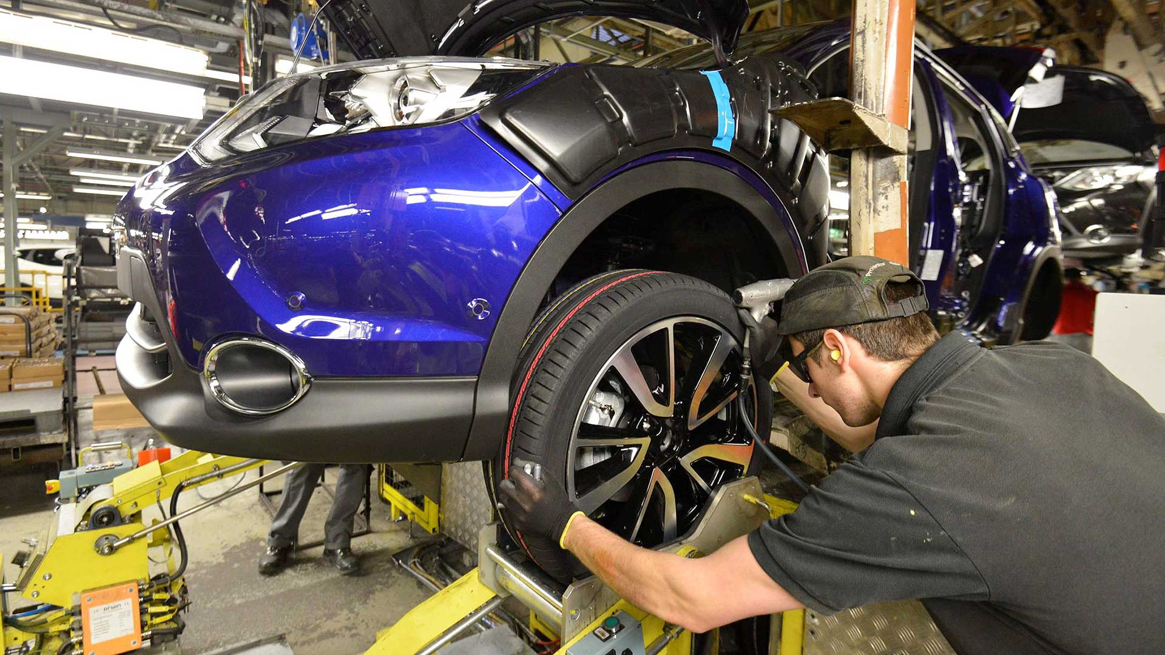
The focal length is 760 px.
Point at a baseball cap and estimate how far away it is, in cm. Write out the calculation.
Location: (848, 295)
Endpoints: (781, 308), (921, 281)
Span in pixels = √((921 - 781)² + (308 - 281)²) = 143 px
Actual span ≈ 28.0 cm
Depth = focal length × actual span / span in pixels = 760 × 28.0 / 143 = 148.8 cm
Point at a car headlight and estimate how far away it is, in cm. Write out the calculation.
Location: (363, 99)
Endpoints: (195, 141), (551, 64)
Span in pixels = √((551 - 195)² + (141 - 64)²) = 364 px
Actual span ≈ 73.7 cm
Depth = focal length × actual span / span in pixels = 760 × 73.7 / 364 = 153.9 cm
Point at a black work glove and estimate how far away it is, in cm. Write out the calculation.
Location: (536, 504)
Endpoints: (506, 478), (565, 530)
Span in pixels = √((565 - 506)² + (530 - 478)²) = 79 px
Actual span ≈ 15.5 cm
Depth = focal length × actual span / span in pixels = 760 × 15.5 / 79 = 149.1 cm
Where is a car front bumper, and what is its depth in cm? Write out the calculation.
Location: (302, 422)
Endpoints: (116, 362), (463, 443)
Span in pixels = √((463 - 116)² + (443 - 362)²) = 356 px
Actual span ≈ 67.7 cm
Depth = focal length × actual span / span in pixels = 760 × 67.7 / 356 = 144.5 cm
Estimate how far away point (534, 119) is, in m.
1.48
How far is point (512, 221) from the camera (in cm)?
147.0
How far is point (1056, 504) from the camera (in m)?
1.21
